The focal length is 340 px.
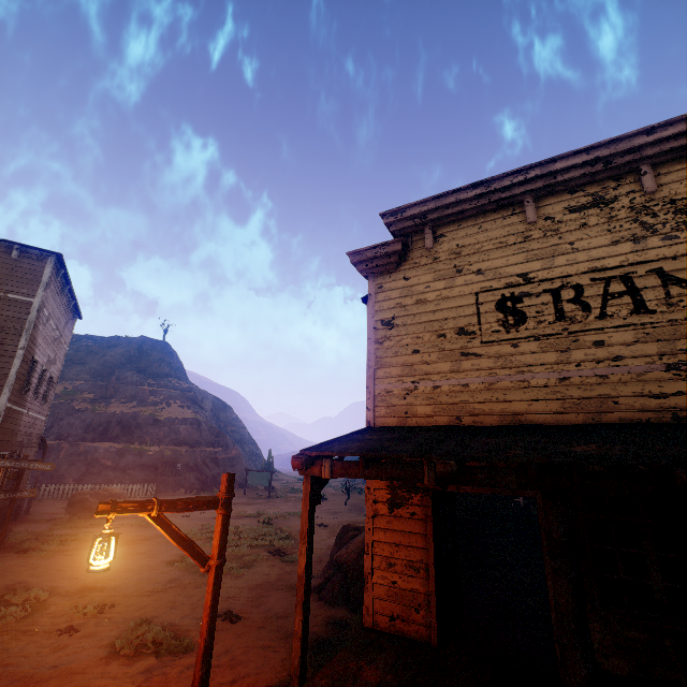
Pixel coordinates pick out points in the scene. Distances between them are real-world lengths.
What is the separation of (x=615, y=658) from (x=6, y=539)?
62.2 ft

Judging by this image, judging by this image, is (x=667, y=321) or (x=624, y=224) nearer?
(x=667, y=321)

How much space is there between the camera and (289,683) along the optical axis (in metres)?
5.84

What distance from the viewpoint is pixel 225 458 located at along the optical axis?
1396 inches

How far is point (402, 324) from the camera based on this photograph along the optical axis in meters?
7.07

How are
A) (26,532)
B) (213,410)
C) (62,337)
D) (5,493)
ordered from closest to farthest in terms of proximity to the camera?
(5,493), (26,532), (62,337), (213,410)

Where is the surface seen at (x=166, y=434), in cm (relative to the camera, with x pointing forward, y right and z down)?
(3397, -1746, 897)

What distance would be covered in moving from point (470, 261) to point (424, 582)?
573 cm

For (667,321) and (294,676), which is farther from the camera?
(667,321)

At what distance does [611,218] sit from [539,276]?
4.65 ft

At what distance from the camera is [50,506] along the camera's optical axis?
70.4 ft

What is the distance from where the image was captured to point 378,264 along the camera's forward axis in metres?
7.58

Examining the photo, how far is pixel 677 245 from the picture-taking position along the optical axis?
5.23 meters

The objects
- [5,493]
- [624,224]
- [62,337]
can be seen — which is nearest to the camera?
[624,224]

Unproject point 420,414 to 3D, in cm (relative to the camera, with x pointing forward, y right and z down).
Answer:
(635, 142, 132)

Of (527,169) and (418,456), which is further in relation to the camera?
(527,169)

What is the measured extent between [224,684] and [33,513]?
798 inches

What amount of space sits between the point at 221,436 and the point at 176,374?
21.7m

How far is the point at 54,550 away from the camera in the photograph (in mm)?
12305

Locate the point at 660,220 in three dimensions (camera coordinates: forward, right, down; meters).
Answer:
(5.41, 5.00, -1.94)

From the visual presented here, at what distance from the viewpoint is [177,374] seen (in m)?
55.3

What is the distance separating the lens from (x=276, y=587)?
10023 mm

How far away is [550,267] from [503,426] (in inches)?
114
